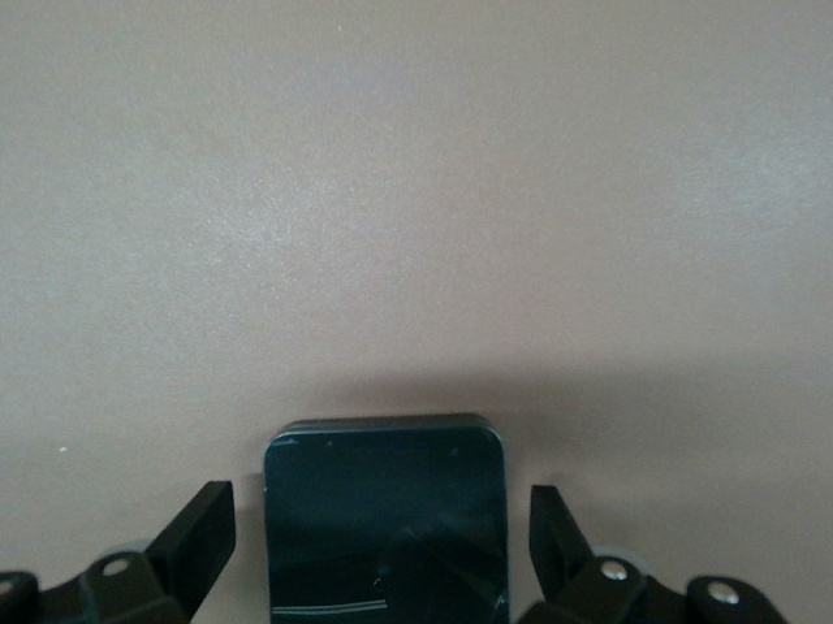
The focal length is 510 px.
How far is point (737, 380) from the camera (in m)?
0.17
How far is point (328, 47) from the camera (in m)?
0.17
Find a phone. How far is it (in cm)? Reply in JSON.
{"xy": [385, 507], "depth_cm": 15.1}
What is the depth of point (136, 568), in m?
0.10
